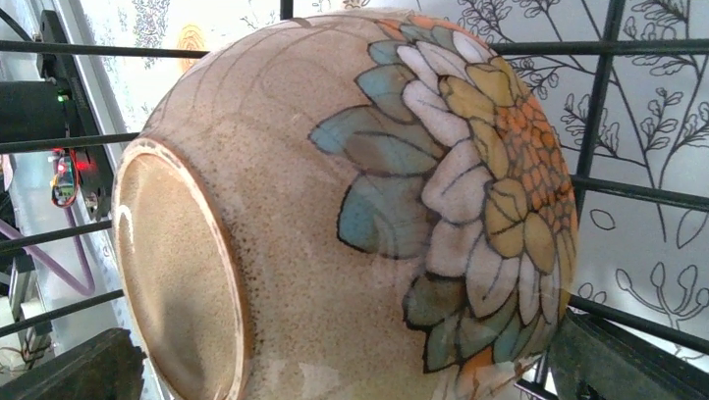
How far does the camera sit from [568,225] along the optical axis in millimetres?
87

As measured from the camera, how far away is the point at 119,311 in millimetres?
403

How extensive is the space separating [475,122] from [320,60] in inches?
1.16

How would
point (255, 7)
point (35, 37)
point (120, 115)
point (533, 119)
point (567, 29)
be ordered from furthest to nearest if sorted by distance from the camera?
point (35, 37) → point (120, 115) → point (255, 7) → point (567, 29) → point (533, 119)

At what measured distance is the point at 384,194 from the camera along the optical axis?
66 millimetres

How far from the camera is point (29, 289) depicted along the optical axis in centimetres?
77.9

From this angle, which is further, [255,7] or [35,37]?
[35,37]

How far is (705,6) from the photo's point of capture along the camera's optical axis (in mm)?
90

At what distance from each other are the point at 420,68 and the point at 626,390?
6.6 cm

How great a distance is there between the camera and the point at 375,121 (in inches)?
2.68

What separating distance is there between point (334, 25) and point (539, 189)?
5.0cm

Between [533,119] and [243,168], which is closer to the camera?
[243,168]

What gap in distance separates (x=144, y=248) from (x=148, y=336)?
20 mm

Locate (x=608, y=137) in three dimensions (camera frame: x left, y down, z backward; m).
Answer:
(-0.062, -0.015, -0.105)

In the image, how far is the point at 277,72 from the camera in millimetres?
72

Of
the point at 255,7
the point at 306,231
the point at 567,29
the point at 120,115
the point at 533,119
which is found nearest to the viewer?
the point at 306,231

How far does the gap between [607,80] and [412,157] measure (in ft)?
0.215

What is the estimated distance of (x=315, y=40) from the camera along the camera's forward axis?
0.077m

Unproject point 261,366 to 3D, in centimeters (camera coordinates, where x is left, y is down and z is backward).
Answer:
(1.5, 2.6, -6.6)

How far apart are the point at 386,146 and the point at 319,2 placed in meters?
0.117

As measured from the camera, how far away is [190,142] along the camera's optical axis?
0.226 ft

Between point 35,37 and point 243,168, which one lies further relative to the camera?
point 35,37

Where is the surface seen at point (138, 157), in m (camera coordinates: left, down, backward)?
(0.040, -0.008, -0.076)
